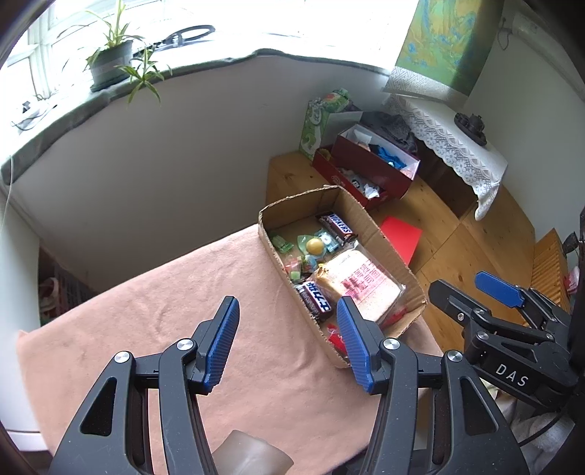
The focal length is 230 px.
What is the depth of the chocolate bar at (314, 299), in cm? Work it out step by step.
Actual size ≈ 6.2 cm
Endpoints: (304, 282), (326, 318)
Apparent size = sqrt((326 - 304)^2 + (318 - 282)^2) = 42 px
Depth = focal length * actual size / apparent size = 230 * 6.2 / 42 = 34.0 cm
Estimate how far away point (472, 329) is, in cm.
8.5
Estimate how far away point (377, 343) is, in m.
0.07
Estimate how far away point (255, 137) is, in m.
0.74
